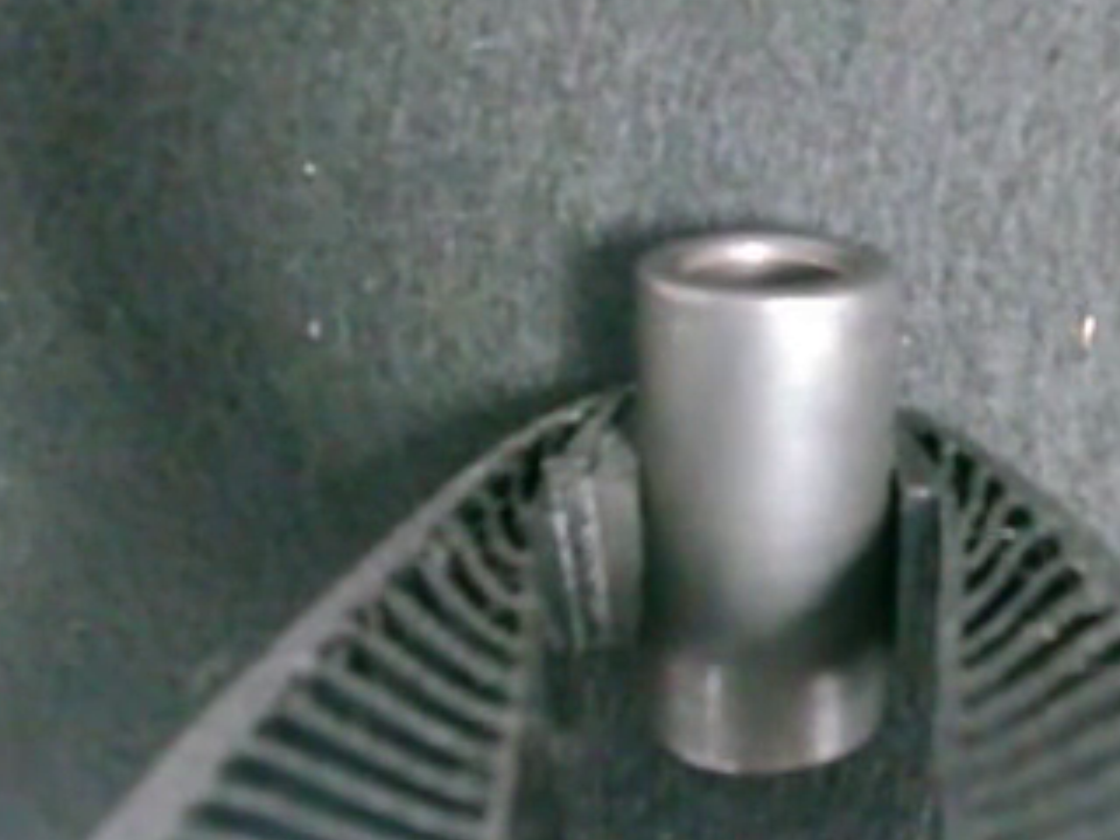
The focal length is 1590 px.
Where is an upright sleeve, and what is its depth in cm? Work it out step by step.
Pixel: (757, 376)
Edge pixels: (764, 232), (764, 771)
Span in the image = 771 − 232 = 539 px
Physical span ≈ 3.9 cm
Depth = focal length × physical span ÷ span in the image = 1590 × 3.9 ÷ 539 = 11.5 cm
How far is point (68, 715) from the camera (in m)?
0.145
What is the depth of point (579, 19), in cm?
13.6
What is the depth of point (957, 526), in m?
0.108
